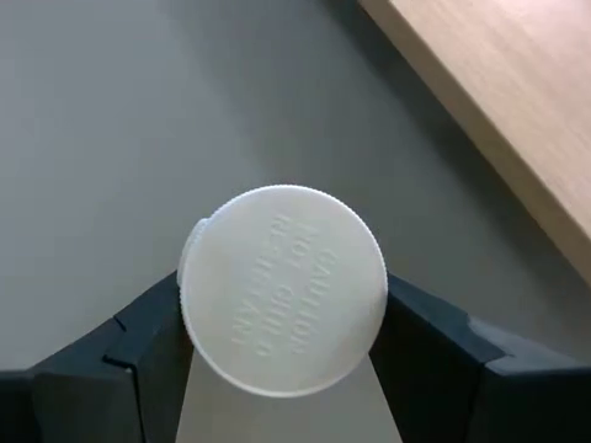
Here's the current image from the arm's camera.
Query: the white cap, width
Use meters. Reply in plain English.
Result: The white cap: about 0.040 meters.
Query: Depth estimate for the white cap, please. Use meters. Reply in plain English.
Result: Approximately 0.079 meters.
